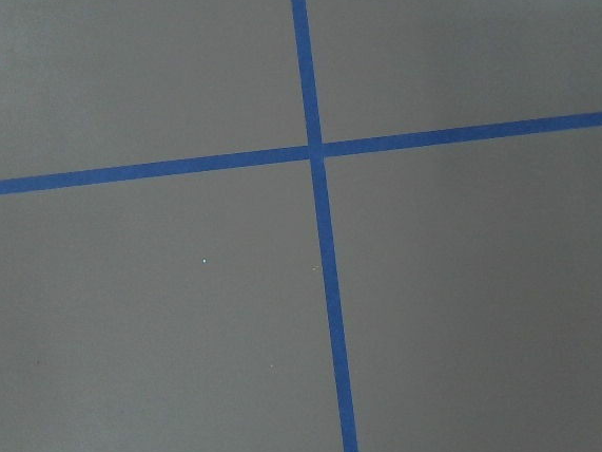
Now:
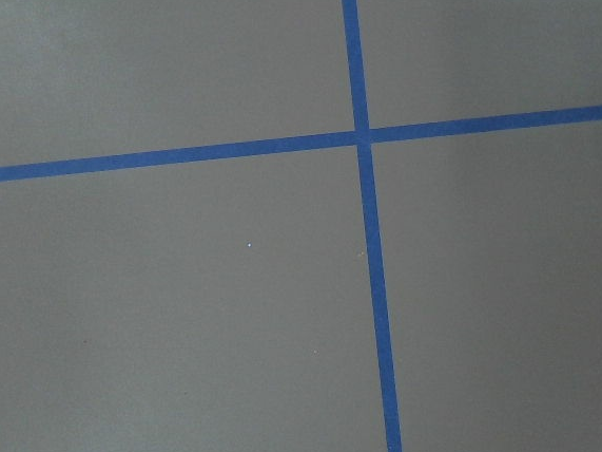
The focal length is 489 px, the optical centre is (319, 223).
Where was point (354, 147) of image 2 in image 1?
[308, 161]
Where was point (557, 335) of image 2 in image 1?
[508, 343]
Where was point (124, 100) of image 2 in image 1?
[76, 117]
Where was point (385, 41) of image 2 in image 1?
[336, 57]
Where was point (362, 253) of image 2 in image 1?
[317, 267]
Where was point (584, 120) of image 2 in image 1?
[530, 133]
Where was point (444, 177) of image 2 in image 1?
[396, 190]
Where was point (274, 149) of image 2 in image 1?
[228, 164]
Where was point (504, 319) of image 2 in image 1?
[457, 328]
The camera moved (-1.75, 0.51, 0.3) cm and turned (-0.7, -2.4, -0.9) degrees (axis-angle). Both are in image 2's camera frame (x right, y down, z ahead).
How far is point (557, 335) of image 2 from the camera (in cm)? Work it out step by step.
Match in image 1: (508, 343)
Lens distortion: small
With the camera's turn undone = (508, 343) rotated by (0.7, 2.4, 0.9) degrees = (529, 342)
Disparity in x = 529 - 557 = -28 px
Pixels from centre = 529 - 319 = 210 px
Depth = (focal length × move right - pixels from centre × move ahead) / disparity = (489 × (-1.75) - 210 × 0.3) / (-28) = (-855.75 - 63) / (-28) = -918.75 / (-28) = 32.8 cm
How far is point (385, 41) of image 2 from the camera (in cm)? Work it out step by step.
Match in image 1: (336, 57)
Lens distortion: small
With the camera's turn undone = (336, 57) rotated by (0.7, 2.4, 0.9) degrees = (359, 50)
Disparity in x = 359 - 385 = -26 px
Pixels from centre = 359 - 319 = 40 px
Depth = (focal length × move right - pixels from centre × move ahead) / disparity = (489 × (-1.75) - 40 × 0.3) / (-26) = (-855.75 - 12) / (-26) = -867.75 / (-26) = 33.4 cm
